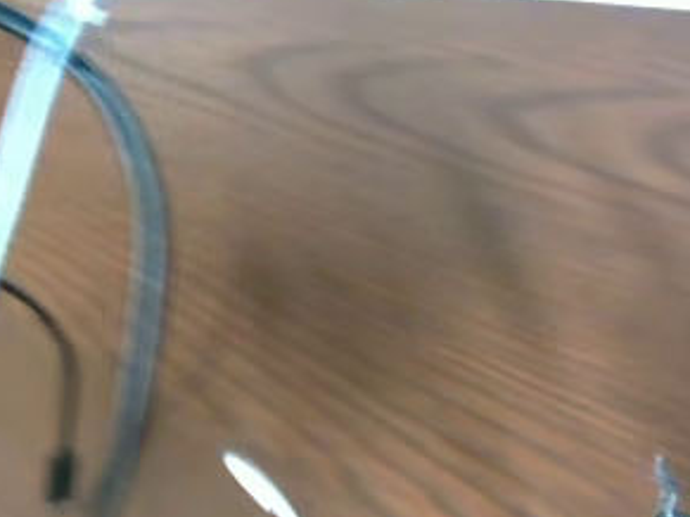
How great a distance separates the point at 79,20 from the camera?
0.71 metres

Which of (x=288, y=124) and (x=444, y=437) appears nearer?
(x=444, y=437)

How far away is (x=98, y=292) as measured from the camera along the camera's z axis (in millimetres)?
478

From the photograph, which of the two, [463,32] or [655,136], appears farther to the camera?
[463,32]

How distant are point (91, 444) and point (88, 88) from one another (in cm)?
34.0

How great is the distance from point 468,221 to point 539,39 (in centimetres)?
14.9

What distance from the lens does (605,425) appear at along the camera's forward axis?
13.47 inches

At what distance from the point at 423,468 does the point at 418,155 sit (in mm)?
200

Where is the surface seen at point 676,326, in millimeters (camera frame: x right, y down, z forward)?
(146, 31, 363)

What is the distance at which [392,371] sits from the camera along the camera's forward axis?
1.269 ft

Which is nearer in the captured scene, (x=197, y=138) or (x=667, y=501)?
(x=667, y=501)

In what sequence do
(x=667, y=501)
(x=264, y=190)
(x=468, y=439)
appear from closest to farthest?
(x=667, y=501) < (x=468, y=439) < (x=264, y=190)

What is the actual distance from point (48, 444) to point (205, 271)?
137 mm

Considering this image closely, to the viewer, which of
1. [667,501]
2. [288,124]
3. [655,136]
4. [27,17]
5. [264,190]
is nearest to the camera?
[667,501]

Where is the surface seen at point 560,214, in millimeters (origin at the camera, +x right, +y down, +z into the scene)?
(110, -22, 419)

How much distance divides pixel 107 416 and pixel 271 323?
10.6 cm

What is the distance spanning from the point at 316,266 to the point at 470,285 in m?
0.09

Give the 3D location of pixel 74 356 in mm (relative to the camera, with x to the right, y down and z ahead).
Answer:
(-165, 60, 450)

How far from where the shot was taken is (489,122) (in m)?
0.47

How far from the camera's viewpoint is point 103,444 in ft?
1.33

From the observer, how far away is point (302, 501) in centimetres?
35.4

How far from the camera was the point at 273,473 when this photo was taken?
368 millimetres

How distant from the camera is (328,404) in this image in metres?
0.38
